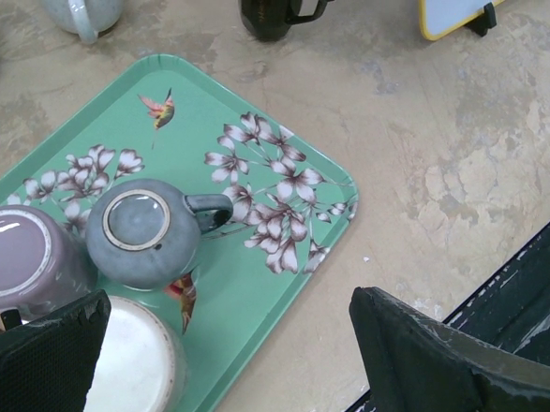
Input: To slide the mug at <23, 269> away from the centre of the photo, which side of it should I push, right or left?
Output: right
Input: If this image were spun half a turn, would the gripper appear right of the mug at <23, 269>?
Output: no
